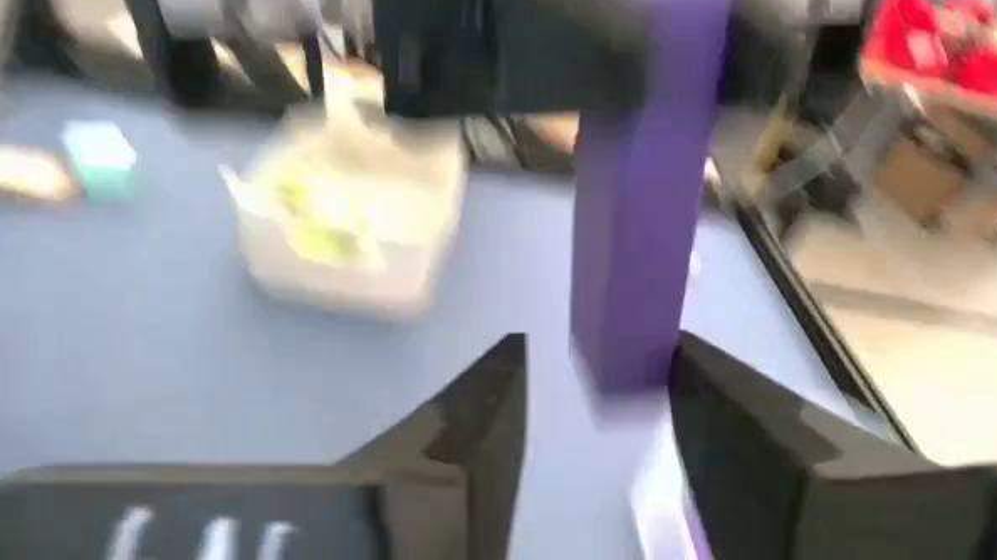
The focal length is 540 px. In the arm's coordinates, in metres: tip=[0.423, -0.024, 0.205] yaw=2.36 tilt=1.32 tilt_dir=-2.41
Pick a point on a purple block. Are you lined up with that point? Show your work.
Purple block: pixel (643, 148)
Spot straight below the gripper: (591, 353)
Gap right in the picture ≈ -0.007 m, after correcting for the viewing angle (in raw pixels, the point is right of the landing spot)
Gap up in the picture ≈ -0.006 m, after correcting for the viewing angle (in raw pixels, the point is above the landing spot)
Picture right, in the arm's axes = (cos(yaw), sin(yaw)) = (cos(2.36), sin(2.36)) = (-0.710, 0.704)
Picture up, in the arm's axes = (-sin(yaw), cos(yaw)) = (-0.704, -0.710)
Move = gap right · picture right + gap up · picture up = -0.007 · (-0.710, 0.704) + (-0.006) · (-0.704, -0.710) = (0.009, -0.001) m
Goal = tip + move = (0.423, -0.024) + (0.009, -0.001) = (0.432, -0.025) m
Length of the move = √(0.009² + (-0.001)²) = 0.009 m
Lined up (within 0.02 m)? 0.009 < 0.02, so yes
